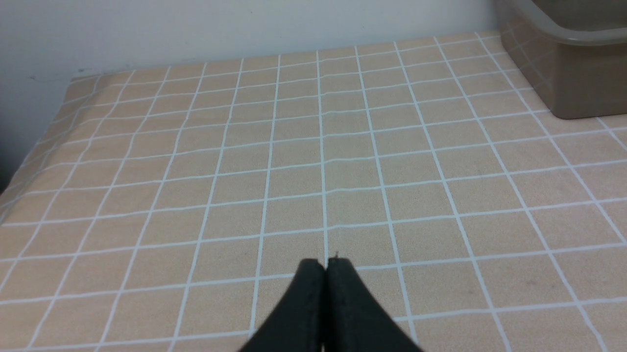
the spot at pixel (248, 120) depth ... 18.3 in
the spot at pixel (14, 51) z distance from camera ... 23.6 in
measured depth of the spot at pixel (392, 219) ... 13.1 in
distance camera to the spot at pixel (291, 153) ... 16.2 in
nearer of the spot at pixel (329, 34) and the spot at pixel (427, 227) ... the spot at pixel (427, 227)
